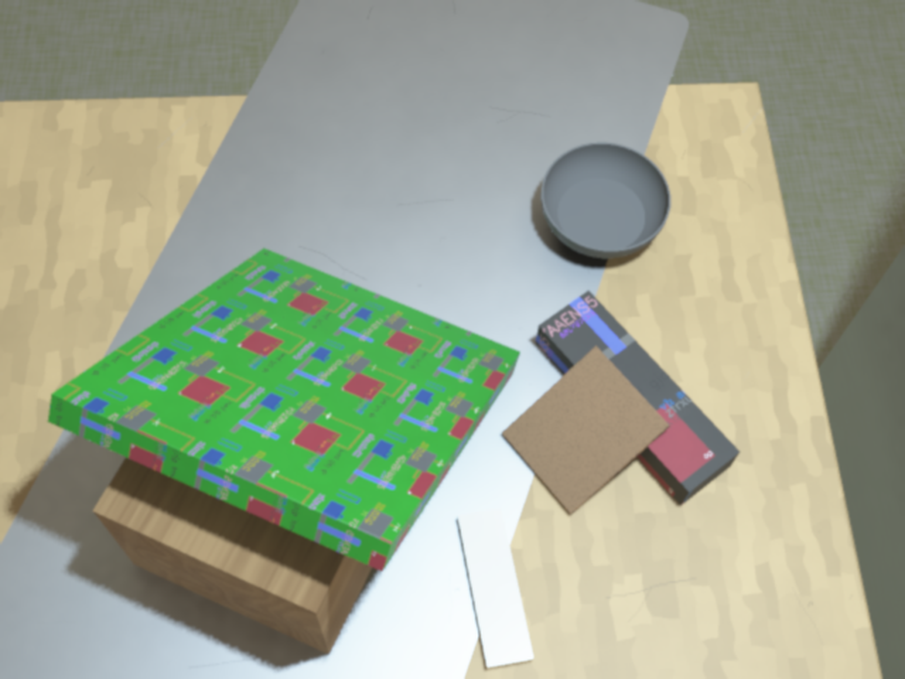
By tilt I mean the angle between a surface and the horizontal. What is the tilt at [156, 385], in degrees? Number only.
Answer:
37
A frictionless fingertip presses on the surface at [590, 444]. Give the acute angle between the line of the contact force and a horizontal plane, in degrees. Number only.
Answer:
66
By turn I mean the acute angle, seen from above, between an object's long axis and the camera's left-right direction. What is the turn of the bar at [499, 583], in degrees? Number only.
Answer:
79
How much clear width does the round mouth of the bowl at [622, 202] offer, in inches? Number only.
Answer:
3.1
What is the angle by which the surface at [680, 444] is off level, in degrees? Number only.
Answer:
0
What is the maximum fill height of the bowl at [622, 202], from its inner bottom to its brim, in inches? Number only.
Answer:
0.9
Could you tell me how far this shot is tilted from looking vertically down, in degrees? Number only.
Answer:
27
